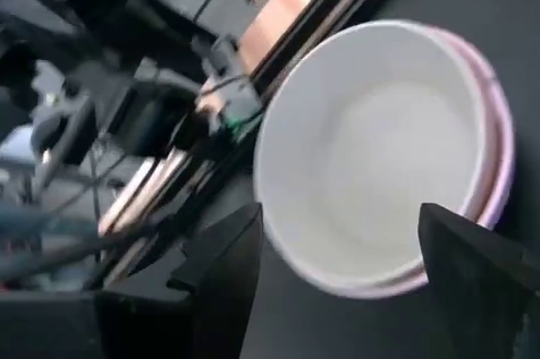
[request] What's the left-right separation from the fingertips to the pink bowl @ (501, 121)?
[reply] right 94 mm
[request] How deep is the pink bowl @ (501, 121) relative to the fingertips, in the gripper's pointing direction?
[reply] 91 mm
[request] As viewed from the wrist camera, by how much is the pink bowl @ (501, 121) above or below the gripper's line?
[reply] up 6 mm
